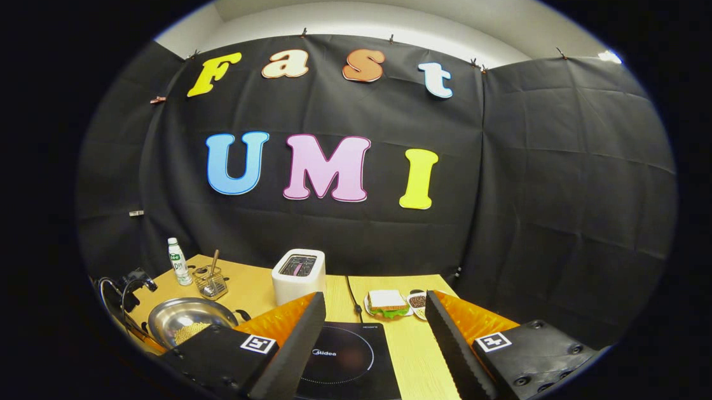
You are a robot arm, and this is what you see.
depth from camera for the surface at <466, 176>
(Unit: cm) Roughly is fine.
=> Roughly 96 centimetres.
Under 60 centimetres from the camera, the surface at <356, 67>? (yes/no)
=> No.
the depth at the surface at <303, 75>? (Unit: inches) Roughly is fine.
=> Roughly 34 inches.
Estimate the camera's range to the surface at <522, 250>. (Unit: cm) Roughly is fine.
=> Roughly 70 centimetres.
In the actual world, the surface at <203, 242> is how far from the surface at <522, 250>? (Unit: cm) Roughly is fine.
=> Roughly 155 centimetres.
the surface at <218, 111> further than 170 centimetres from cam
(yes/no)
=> No.
